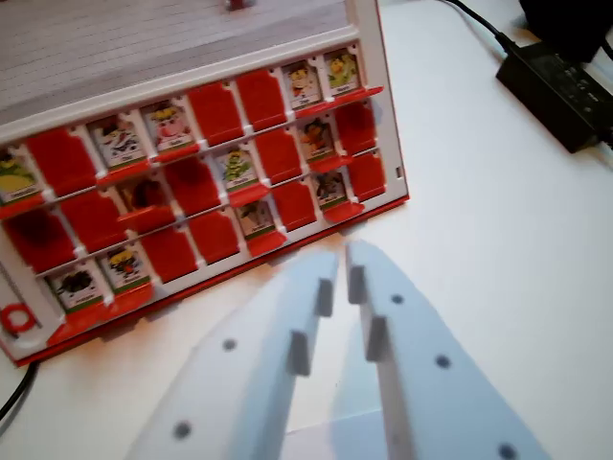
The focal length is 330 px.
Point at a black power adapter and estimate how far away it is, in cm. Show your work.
Position in the image: (560, 90)
Edges: (536, 116), (584, 70)
Size in the image = sqrt((584 - 536)^2 + (116 - 70)^2) = 66 px
Physical size: about 6.5 cm
Distance from the camera = focal length * physical size / size in the image = 330 * 6.5 / 66 = 32.5 cm
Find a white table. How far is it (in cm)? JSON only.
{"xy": [498, 249], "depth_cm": 26.9}
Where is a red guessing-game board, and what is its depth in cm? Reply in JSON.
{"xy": [206, 163], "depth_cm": 22.4}
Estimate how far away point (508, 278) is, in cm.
25.8
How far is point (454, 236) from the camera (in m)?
0.274
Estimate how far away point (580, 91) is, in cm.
31.2
